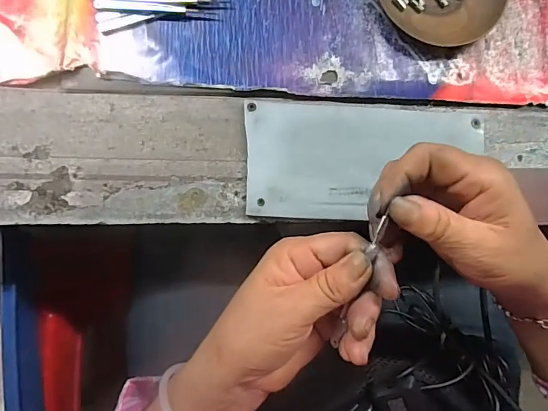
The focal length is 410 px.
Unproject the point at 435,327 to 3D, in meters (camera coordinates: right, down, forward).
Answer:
(0.150, 0.112, 0.371)

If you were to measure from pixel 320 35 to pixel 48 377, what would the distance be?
46.2 cm

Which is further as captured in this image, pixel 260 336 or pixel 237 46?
pixel 237 46

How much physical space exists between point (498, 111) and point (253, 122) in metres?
0.215

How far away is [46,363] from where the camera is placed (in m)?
0.482

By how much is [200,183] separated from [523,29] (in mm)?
316

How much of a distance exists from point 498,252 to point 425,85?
18.4 cm

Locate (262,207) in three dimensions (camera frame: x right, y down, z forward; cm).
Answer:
(-0.8, 0.2, 32.6)

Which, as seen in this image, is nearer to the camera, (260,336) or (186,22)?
(260,336)

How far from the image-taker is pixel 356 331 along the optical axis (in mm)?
221

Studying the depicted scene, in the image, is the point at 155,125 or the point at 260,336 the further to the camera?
the point at 155,125

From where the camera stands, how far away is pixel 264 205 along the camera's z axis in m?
0.326

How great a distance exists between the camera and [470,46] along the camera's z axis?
34.7cm

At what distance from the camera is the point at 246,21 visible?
1.127ft

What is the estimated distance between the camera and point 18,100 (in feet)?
1.089

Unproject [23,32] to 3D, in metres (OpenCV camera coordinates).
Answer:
(-0.195, -0.136, 0.336)

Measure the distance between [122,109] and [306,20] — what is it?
0.169 meters

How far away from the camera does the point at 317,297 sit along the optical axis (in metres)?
0.227

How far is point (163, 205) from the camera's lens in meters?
0.331

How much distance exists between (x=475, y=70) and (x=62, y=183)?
1.164 ft

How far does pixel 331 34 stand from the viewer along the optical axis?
0.345 m
